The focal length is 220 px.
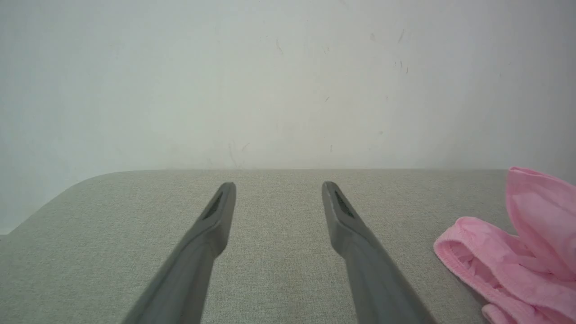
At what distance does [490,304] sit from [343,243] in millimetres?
225

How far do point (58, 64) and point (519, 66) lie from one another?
1081 millimetres

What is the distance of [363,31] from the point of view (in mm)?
470

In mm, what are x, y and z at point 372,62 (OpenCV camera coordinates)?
(194, -211, 501)

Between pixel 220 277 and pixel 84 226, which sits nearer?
pixel 220 277

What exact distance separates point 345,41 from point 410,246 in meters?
0.416

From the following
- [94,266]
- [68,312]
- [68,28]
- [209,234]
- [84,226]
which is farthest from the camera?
[68,28]

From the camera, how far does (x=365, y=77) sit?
516 millimetres

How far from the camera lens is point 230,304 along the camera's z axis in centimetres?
19.7

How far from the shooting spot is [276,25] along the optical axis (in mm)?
456

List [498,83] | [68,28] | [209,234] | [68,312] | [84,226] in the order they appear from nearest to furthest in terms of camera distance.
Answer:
[209,234] → [68,312] → [84,226] → [68,28] → [498,83]

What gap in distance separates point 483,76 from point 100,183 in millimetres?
876

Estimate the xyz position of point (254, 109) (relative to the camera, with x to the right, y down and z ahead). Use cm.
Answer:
(-7.7, -11.2, 53.4)

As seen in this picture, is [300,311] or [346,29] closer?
[300,311]

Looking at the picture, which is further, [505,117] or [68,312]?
[505,117]

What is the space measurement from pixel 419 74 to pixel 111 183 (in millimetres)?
691

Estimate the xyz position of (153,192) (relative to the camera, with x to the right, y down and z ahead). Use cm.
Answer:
(-22.1, 6.1, 36.4)

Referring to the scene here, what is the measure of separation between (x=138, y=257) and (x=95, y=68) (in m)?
0.459

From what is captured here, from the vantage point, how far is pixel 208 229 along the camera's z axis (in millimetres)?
78

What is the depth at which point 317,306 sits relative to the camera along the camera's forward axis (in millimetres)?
198

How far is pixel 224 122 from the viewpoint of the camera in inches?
21.50

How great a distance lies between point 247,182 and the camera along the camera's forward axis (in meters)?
0.397

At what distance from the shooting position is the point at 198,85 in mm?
502
